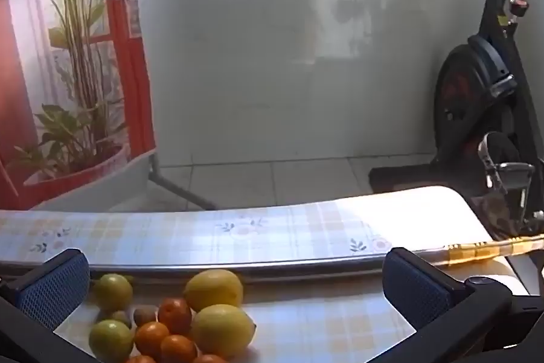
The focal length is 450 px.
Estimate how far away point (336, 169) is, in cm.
166.9
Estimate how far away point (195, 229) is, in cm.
64.1
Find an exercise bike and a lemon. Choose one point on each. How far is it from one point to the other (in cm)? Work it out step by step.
Exercise bike: pixel (489, 109), depth ≈ 108.3 cm
Lemon: pixel (214, 287), depth ≈ 47.2 cm
Difference across the image ≈ 74.8 cm
Depth difference = 108.3 - 47.2 = 61.1 cm
Total distance = √(difference across the image² + depth difference²) = √(74.8² + 61.1²) = 96.6 cm
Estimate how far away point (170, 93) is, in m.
1.59
